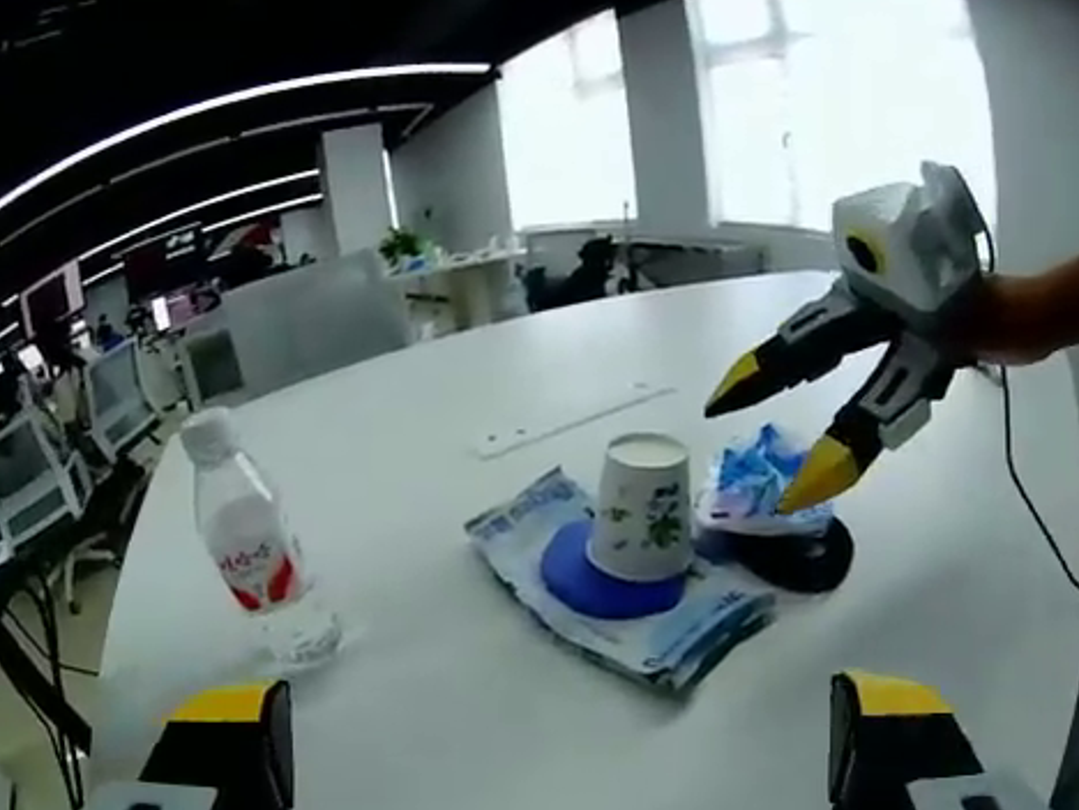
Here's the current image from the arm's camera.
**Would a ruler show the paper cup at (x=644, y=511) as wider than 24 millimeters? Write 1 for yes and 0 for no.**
1

